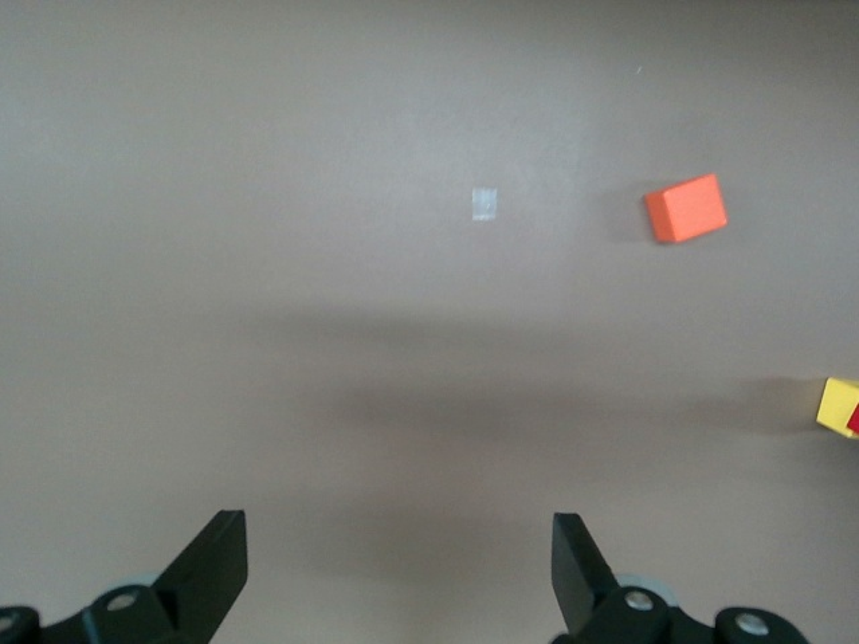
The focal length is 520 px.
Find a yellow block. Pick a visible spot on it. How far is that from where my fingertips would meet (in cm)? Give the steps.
Where the fingertips would meet: at (401, 524), depth ~ 16.4 cm
Yellow block: at (839, 401), depth ~ 53.5 cm
Ahead = object depth - fingertip depth = 53.5 - 16.4 = 37.1 cm
Right of the fingertips ~ 43.1 cm
Down from the fingertips ~ 1.5 cm
Straight-line distance = sqrt(ahead**2 + right**2 + down**2) = sqrt(37.1**2 + 43.1**2 + 1.5**2) = 56.9 cm
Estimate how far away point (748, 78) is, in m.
0.499
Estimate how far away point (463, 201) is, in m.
0.528
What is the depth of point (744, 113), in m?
0.505
